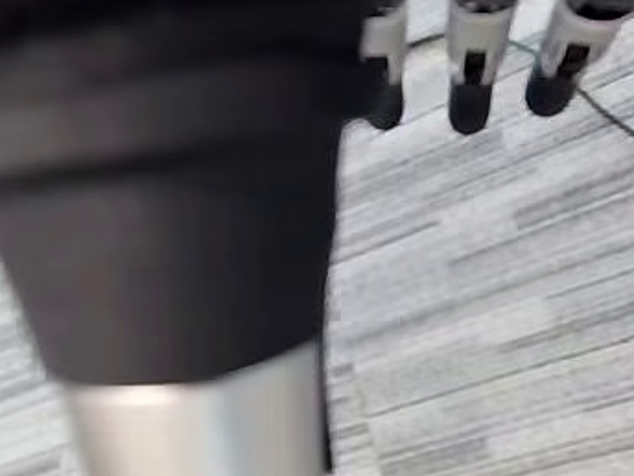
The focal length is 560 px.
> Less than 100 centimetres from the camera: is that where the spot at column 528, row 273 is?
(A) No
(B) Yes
(B)
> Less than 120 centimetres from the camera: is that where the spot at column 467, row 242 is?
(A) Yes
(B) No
(A)
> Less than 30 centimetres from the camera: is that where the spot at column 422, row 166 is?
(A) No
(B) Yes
(A)
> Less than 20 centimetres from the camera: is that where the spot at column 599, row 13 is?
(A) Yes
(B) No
(A)
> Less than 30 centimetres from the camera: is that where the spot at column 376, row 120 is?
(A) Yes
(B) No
(A)
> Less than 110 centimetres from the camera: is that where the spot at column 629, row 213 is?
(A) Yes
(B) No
(A)
